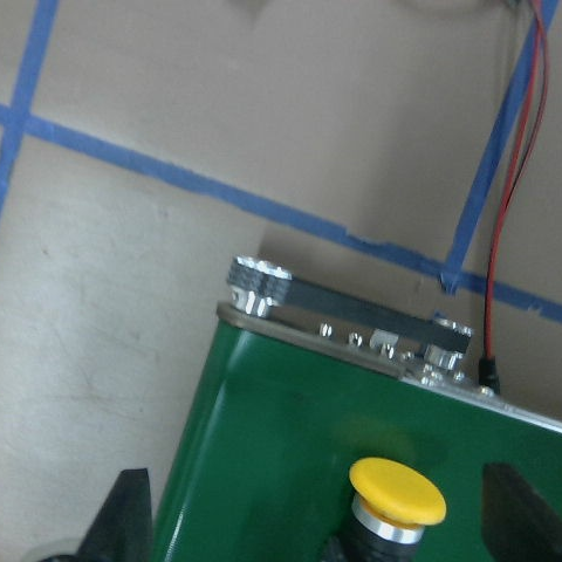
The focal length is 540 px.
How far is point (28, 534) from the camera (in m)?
0.30
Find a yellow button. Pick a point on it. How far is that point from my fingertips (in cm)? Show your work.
Where the fingertips would meet: pixel (311, 477), depth ≈ 16.0 cm
Yellow button: pixel (395, 491), depth ≈ 22.1 cm
Forward = object depth − fingertip depth = 22.1 − 16.0 = 6.1 cm
Right of the fingertips ≈ 3.9 cm
Down from the fingertips ≈ 2.7 cm
Straight-line distance = √(forward² + right² + down²) = √(6.1² + 3.9² + 2.7²) = 7.7 cm
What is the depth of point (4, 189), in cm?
27.7
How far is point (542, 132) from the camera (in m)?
0.29
